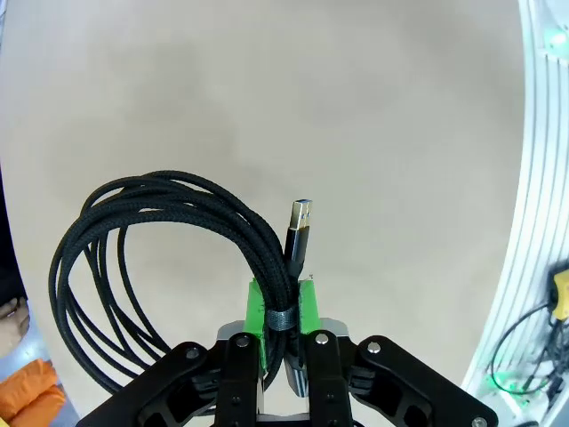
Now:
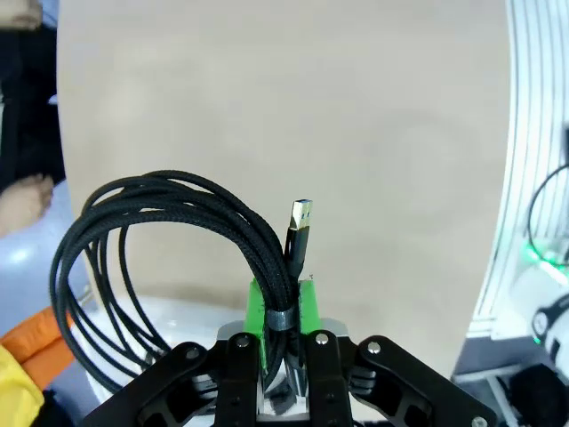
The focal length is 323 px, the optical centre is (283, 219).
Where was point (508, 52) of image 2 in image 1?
[498, 269]
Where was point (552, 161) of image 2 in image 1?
[527, 305]
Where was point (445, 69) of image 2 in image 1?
[423, 302]
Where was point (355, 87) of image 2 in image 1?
hidden
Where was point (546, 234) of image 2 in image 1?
[510, 363]
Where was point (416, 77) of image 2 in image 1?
[388, 313]
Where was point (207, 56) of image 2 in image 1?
[164, 282]
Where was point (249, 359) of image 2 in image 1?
on the gripper
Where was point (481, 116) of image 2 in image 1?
[451, 337]
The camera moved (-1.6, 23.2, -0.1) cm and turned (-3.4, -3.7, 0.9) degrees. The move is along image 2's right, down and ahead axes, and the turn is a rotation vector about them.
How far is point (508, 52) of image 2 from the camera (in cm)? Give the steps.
Match in image 1: (498, 269)
Lens distortion: too large to triangulate
Depth ≈ 28.0 cm
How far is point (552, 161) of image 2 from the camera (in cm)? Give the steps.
Match in image 1: (527, 305)
Lens distortion: too large to triangulate
Depth ≈ 44.1 cm
